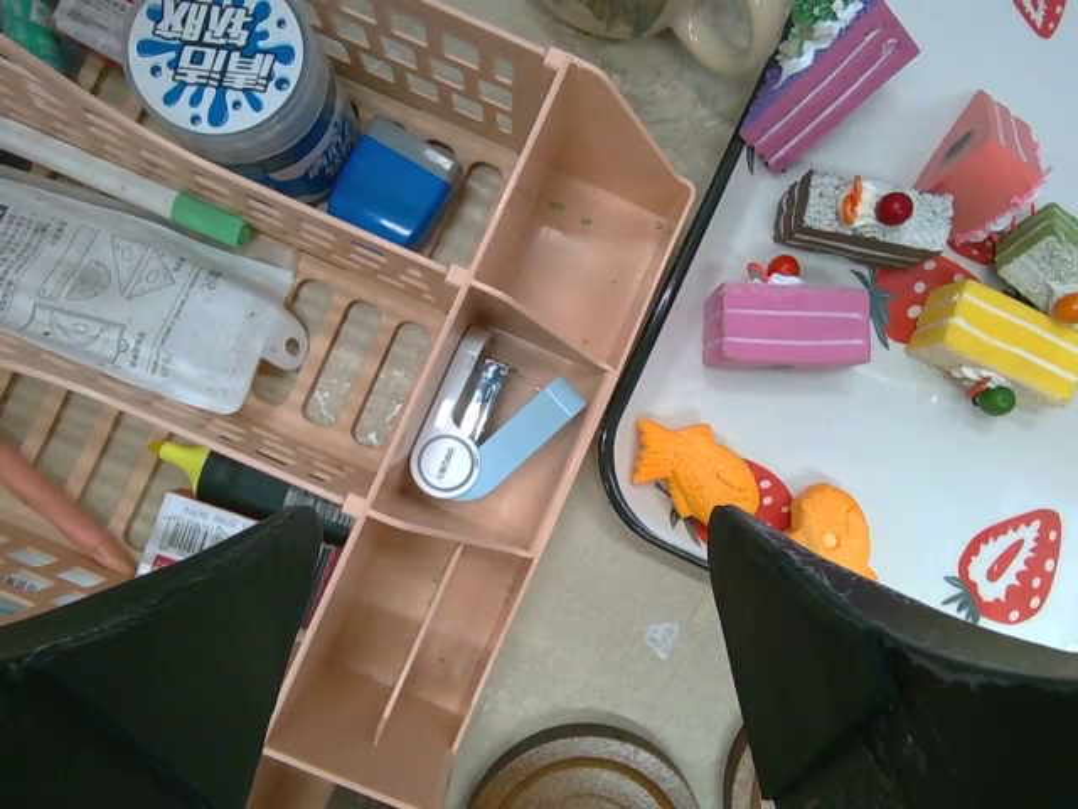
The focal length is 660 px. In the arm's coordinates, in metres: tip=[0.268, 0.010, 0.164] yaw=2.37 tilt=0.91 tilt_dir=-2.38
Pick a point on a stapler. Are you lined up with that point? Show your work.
Stapler: pixel (458, 464)
Going straight down, the gripper lands at: (507, 495)
Error right in the image ~ -0.018 m
Error up in the image ~ 0.012 m
Image right, in the arm's axes = (cos(yaw), sin(yaw)) = (cos(2.37), sin(2.37)) = (-0.717, 0.697)
Image up, in the arm's axes = (-sin(yaw), cos(yaw)) = (-0.697, -0.717)
Move = error right * image right + error up * image up = -0.018 * (-0.717, 0.697) + 0.012 * (-0.697, -0.717) = (0.005, -0.021) m
New position = tip + move = (0.268, 0.010) + (0.005, -0.021) = (0.273, -0.011) m
Distance to move = sqrt(0.005**2 + (-0.021)**2) = 0.022 m
Lined up (within 0.02 m)? 0.022 >= 0.02, so no
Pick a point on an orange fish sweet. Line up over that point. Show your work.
Orange fish sweet: pixel (704, 476)
Going straight down, the gripper lands at: (507, 495)
Error right in the image ~ 0.084 m
Error up in the image ~ 0.008 m
Image right, in the arm's axes = (cos(yaw), sin(yaw)) = (cos(2.37), sin(2.37)) = (-0.717, 0.697)
Image up, in the arm's axes = (-sin(yaw), cos(yaw)) = (-0.697, -0.717)
Move = error right * image right + error up * image up = 0.084 * (-0.717, 0.697) + 0.008 * (-0.697, -0.717) = (-0.066, 0.053) m
New position = tip + move = (0.268, 0.010) + (-0.066, 0.053) = (0.202, 0.063) m
Distance to move = sqrt((-0.066)**2 + 0.053**2) = 0.085 m
Lined up before moving (within 0.02 m)? 0.085 >= 0.02, so no
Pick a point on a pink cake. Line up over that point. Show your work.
Pink cake: pixel (758, 324)
Going straight down, the gripper lands at: (507, 495)
Error right in the image ~ 0.105 m
Error up in the image ~ 0.071 m
Image right, in the arm's axes = (cos(yaw), sin(yaw)) = (cos(2.37), sin(2.37)) = (-0.717, 0.697)
Image up, in the arm's axes = (-sin(yaw), cos(yaw)) = (-0.697, -0.717)
Move = error right * image right + error up * image up = 0.105 * (-0.717, 0.697) + 0.071 * (-0.697, -0.717) = (-0.125, 0.022) m
New position = tip + move = (0.268, 0.010) + (-0.125, 0.022) = (0.143, 0.032) m
Distance to move = sqrt((-0.125)**2 + 0.022**2) = 0.127 m
Lined up before moving (within 0.02 m)? 0.127 >= 0.02, so no
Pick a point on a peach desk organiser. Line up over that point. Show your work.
Peach desk organiser: pixel (425, 622)
Going straight down, the gripper lands at: (507, 495)
Error right in the image ~ -0.029 m
Error up in the image ~ -0.043 m
Image right, in the arm's axes = (cos(yaw), sin(yaw)) = (cos(2.37), sin(2.37)) = (-0.717, 0.697)
Image up, in the arm's axes = (-sin(yaw), cos(yaw)) = (-0.697, -0.717)
Move = error right * image right + error up * image up = -0.029 * (-0.717, 0.697) + (-0.043) * (-0.697, -0.717) = (0.051, 0.011) m
New position = tip + move = (0.268, 0.010) + (0.051, 0.011) = (0.319, 0.021) m
Distance to move = sqrt(0.051**2 + 0.011**2) = 0.052 m
Lined up before moving (within 0.02 m)? 0.052 >= 0.02, so no
